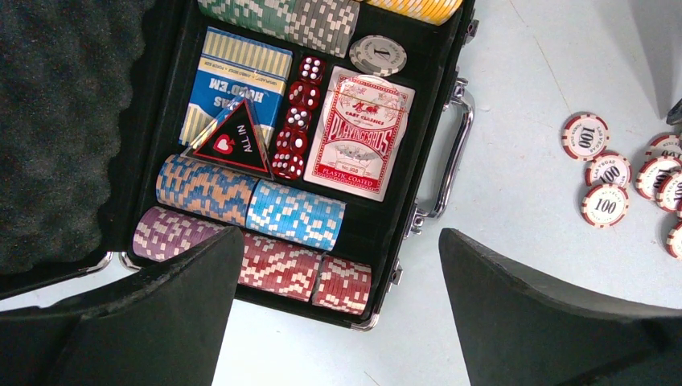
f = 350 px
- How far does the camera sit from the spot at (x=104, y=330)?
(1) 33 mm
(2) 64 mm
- 2
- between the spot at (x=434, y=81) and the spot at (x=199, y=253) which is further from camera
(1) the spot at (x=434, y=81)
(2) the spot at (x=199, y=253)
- 1
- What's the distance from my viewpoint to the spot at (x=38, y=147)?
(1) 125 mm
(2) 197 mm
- 2
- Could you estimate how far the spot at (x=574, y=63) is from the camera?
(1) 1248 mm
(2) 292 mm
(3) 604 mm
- 2
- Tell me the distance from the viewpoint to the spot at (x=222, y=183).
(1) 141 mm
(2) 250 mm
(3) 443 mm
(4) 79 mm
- 2
